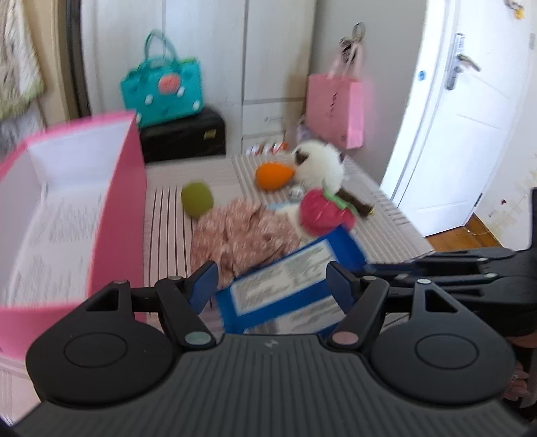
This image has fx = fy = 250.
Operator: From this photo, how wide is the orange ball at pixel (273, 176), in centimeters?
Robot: The width of the orange ball at pixel (273, 176) is 5.0 centimeters.
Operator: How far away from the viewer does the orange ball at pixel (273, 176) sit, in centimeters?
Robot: The estimated depth of the orange ball at pixel (273, 176) from the camera is 32.8 centimeters.
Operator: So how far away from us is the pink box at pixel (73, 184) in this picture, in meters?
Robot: From the viewpoint of this photo, the pink box at pixel (73, 184) is 0.295 meters away.
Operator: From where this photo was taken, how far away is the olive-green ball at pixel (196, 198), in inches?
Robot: The olive-green ball at pixel (196, 198) has a depth from the camera of 10.9 inches.
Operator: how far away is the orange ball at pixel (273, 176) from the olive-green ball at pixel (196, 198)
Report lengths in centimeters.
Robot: The distance separating the olive-green ball at pixel (196, 198) and the orange ball at pixel (273, 176) is roughly 10.5 centimeters.
